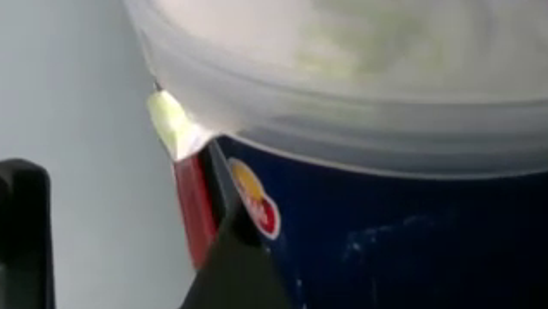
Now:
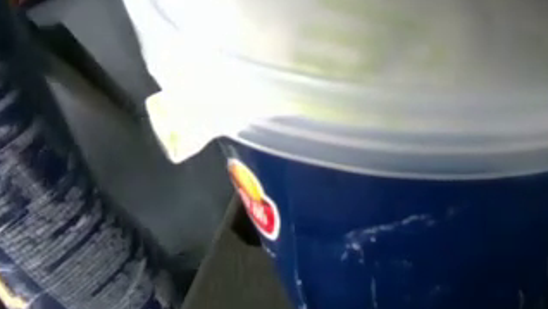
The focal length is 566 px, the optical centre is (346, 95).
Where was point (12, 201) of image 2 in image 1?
hidden
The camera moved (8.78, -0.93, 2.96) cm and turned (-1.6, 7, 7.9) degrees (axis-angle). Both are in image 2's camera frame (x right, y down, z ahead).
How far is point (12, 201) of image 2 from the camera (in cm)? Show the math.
In image 1: hidden, so can't triangulate
Estimated depth ≈ 14.7 cm
